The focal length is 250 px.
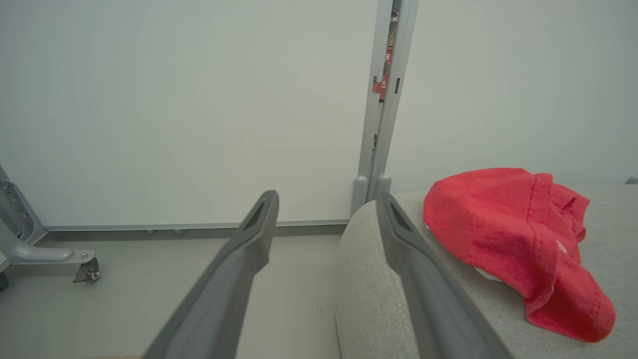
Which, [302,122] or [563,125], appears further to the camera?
[563,125]

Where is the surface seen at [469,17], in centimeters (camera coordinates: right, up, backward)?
(33.2, 35.5, -52.6)

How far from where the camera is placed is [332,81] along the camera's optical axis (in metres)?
0.568

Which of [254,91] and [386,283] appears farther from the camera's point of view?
[254,91]

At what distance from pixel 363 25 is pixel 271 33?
0.195 metres

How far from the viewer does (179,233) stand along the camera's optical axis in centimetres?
79.5

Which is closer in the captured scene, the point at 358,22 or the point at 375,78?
the point at 358,22

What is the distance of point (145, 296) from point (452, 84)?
932 mm

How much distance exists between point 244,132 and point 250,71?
14.6cm

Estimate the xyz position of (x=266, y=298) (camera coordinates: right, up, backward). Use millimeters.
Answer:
(-131, -302, -613)

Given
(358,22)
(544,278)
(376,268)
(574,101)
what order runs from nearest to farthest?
(544,278) → (376,268) → (358,22) → (574,101)

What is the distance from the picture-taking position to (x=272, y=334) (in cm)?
53.8

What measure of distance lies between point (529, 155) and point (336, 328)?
731mm

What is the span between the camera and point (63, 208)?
0.662 metres

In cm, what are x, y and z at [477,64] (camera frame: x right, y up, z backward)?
(38.0, 27.2, -57.5)

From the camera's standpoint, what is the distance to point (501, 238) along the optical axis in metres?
0.226

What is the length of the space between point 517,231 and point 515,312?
0.080m

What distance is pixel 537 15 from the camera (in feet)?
1.730

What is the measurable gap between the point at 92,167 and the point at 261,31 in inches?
21.77

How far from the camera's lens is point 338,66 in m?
0.555

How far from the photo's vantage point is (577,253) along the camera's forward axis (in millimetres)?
228

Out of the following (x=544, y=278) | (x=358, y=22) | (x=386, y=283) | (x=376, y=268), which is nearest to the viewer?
(x=544, y=278)

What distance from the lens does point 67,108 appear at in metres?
0.538
